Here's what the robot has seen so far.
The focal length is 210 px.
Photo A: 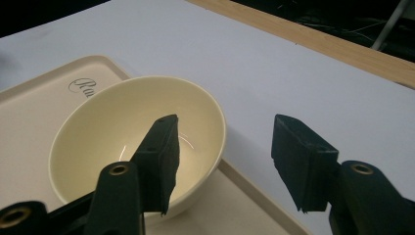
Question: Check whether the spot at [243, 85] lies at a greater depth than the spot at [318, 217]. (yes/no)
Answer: yes

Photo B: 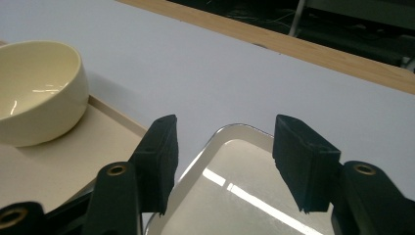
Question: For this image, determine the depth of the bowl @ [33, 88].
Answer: I'd estimate 27.1 centimeters.

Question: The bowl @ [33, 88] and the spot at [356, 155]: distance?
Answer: About 39.1 centimeters, straight-line.

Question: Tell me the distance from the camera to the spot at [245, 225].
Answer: The camera is 17.9 centimeters from the spot at [245, 225].

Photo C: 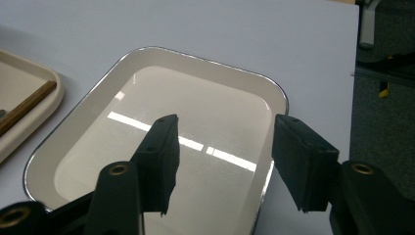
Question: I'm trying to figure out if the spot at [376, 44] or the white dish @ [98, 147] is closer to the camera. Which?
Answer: Going with the white dish @ [98, 147].

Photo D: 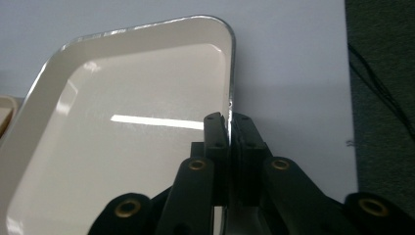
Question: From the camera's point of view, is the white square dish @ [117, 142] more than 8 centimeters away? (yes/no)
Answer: yes

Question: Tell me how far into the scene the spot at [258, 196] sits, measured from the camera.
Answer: Approximately 7.6 centimeters.

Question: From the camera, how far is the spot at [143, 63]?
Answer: Maybe 17.4 centimeters.

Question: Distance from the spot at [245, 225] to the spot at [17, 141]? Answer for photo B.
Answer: Just about 22.2 centimeters.

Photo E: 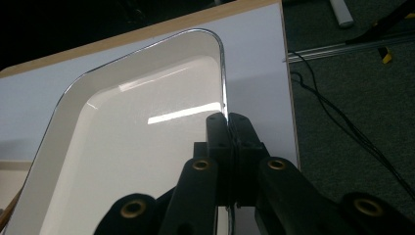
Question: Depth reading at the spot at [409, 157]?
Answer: Looks like 71.2 centimeters.

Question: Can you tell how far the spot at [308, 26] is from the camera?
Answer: 130.1 centimeters, roughly.

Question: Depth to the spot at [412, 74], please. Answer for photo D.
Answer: 72.8 centimeters from the camera.

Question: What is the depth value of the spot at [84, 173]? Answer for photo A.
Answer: 16.2 centimeters, roughly.

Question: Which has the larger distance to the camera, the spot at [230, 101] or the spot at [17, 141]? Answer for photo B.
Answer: The spot at [230, 101].

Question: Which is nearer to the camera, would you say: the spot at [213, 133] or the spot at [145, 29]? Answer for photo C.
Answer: The spot at [213, 133] is closest.

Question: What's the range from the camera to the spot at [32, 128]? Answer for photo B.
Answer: 19.1 centimeters from the camera.

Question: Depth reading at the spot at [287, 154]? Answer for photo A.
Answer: 8.5 centimeters from the camera.

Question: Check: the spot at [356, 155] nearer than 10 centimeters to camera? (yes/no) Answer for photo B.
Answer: no

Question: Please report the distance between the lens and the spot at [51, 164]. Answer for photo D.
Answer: About 16.5 centimeters from the camera.

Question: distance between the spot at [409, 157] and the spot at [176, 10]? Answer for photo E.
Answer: I get 181.1 centimeters.

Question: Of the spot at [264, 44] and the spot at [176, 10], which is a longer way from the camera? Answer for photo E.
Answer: The spot at [176, 10] lies farther out.

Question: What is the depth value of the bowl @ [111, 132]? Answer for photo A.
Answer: The camera is 19.2 centimeters from the bowl @ [111, 132].

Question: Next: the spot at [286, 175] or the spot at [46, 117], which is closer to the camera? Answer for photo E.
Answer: Pretty sure it's the spot at [286, 175].

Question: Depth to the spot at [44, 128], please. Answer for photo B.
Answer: 19.9 centimeters or so.

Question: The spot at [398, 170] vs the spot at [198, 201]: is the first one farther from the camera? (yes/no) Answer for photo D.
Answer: yes

